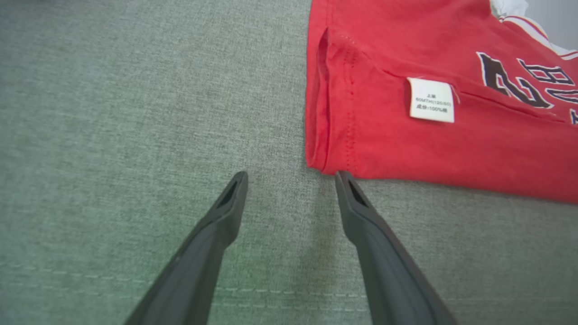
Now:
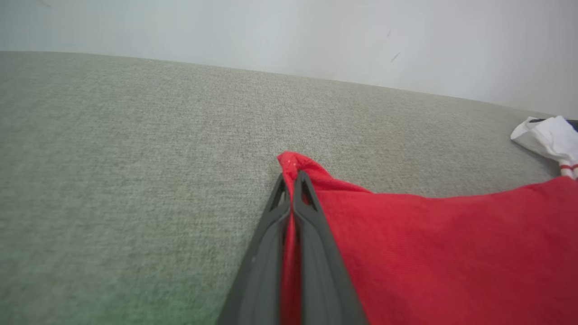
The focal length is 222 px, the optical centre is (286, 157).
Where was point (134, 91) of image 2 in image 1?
out of view
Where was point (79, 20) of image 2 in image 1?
out of view
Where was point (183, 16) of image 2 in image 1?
out of view
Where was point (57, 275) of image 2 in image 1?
out of view
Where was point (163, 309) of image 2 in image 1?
out of view
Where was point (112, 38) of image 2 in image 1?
out of view
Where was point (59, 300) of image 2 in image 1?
out of view
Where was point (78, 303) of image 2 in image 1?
out of view
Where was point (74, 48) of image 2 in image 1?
out of view
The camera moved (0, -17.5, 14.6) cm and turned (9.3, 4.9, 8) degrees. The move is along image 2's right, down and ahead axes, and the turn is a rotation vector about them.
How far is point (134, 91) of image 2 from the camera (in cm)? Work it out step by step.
Same point in image 1: out of view, so can't triangulate
Depth ≈ 15.6 cm
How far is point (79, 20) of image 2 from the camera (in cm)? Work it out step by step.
Same point in image 1: out of view, so can't triangulate
Depth ≈ 30.6 cm
